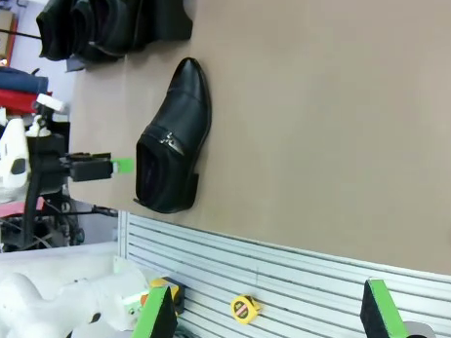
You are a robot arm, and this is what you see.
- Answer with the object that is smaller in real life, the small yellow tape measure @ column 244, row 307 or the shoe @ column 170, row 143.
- The small yellow tape measure
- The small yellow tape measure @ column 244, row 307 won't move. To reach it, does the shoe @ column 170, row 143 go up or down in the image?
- Down
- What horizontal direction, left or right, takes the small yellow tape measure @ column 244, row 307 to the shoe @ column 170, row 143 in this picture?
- Left
